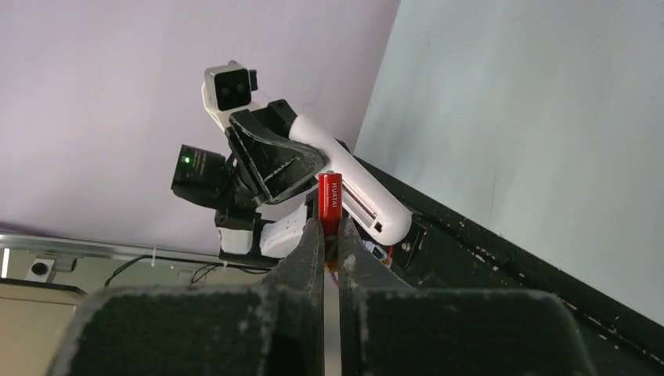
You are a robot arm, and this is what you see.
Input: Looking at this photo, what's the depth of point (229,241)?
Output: 58.0 centimeters or so.
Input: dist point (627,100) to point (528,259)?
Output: Around 16.3 centimeters.
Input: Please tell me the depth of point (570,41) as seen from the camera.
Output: Estimated at 33.8 centimeters.
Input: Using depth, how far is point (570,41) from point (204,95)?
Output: 38.1 centimeters
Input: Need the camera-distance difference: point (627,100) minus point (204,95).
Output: That's about -7.6 centimeters.
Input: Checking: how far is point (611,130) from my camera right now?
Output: Estimated at 28.6 centimeters.
